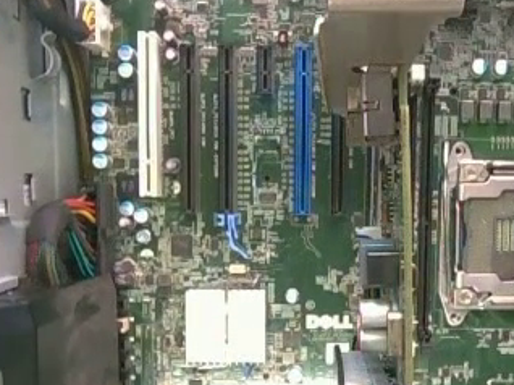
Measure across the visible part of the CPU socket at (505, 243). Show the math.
Actual span ~ 8.4 cm
Edge pixels: (505, 160), (505, 309)
Apparent span = 309 - 160 = 149 px
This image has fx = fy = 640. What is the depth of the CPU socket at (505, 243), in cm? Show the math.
Depth = focal length * actual span / apparent span = 640 * 8.4 / 149 = 36.1 cm
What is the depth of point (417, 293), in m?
0.359
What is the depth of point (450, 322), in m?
0.364
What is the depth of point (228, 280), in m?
0.356
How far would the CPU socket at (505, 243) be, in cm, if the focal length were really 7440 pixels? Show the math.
Depth = focal length * actual span / apparent span = 7440 * 8.4 / 149 = 419.4 cm
